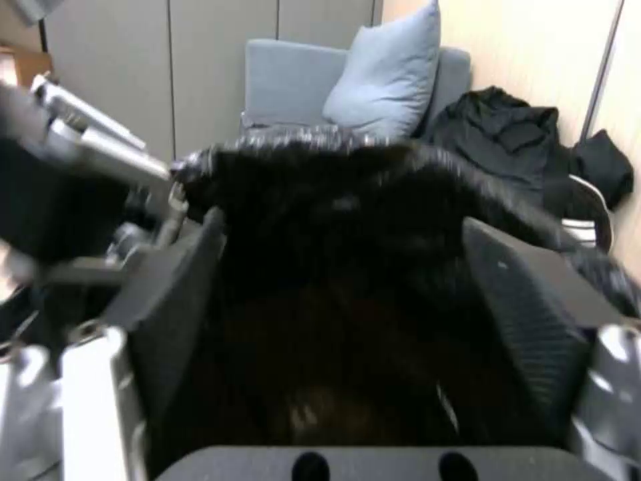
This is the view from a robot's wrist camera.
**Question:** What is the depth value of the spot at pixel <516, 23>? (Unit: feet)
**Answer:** Close to 3.2 feet.

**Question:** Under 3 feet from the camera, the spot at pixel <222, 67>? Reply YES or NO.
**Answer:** NO

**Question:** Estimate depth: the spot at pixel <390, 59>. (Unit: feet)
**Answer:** 3.8 feet.

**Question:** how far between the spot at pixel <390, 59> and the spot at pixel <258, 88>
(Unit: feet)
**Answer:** Approximately 2.5 feet.

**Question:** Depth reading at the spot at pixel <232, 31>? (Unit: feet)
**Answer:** Approximately 5.6 feet.

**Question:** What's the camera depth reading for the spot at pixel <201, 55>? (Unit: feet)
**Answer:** The camera is 5.6 feet from the spot at pixel <201, 55>.

